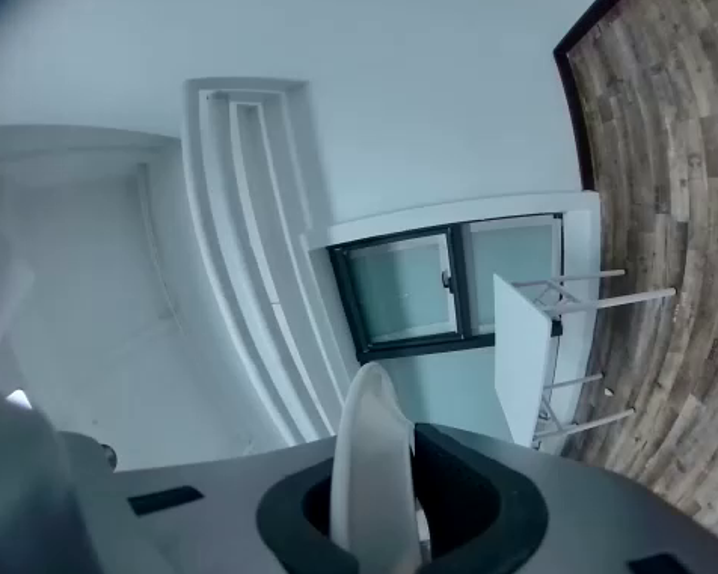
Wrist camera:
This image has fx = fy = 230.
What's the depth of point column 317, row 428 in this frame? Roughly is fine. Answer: About 142 cm.
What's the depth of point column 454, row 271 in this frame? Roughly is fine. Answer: About 146 cm.
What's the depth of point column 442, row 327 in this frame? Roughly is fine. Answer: About 165 cm.
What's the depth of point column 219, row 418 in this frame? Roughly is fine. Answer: About 181 cm.
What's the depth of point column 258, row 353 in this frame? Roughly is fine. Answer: About 115 cm.
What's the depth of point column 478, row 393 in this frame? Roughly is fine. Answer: About 169 cm.
